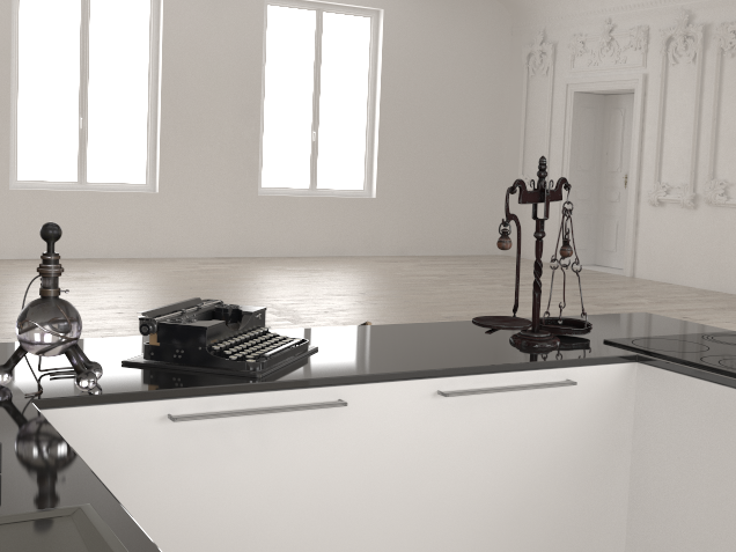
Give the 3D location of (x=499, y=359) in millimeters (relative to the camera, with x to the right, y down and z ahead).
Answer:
(310, 196, 2408)

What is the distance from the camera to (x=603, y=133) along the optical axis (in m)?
14.4

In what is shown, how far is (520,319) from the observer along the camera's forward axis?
8.24ft

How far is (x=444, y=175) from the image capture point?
14.9 m

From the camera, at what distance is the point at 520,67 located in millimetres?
15081

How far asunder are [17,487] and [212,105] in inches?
477

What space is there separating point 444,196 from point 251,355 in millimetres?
12945

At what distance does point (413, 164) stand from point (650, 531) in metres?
12.4

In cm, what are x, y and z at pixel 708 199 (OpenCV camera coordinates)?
(399, -89, 1185)

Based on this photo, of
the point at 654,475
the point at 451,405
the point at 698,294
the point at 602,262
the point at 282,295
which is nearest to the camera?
the point at 451,405

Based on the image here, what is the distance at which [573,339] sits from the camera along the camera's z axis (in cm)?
273

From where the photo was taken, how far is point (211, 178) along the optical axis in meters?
13.2

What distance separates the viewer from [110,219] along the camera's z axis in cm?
1269

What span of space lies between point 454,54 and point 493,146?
151 cm

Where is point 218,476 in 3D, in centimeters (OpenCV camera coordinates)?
(-30, 40, 204)

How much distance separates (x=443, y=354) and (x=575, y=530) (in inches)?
21.8

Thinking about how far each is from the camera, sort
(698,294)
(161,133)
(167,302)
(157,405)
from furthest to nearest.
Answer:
(161,133) > (698,294) > (167,302) > (157,405)

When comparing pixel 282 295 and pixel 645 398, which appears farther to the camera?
pixel 282 295

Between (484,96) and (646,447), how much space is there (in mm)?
12997

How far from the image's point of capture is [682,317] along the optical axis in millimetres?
9562

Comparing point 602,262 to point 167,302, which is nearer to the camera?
point 167,302

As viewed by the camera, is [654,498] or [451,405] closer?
[451,405]

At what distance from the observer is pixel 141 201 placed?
12.8 metres
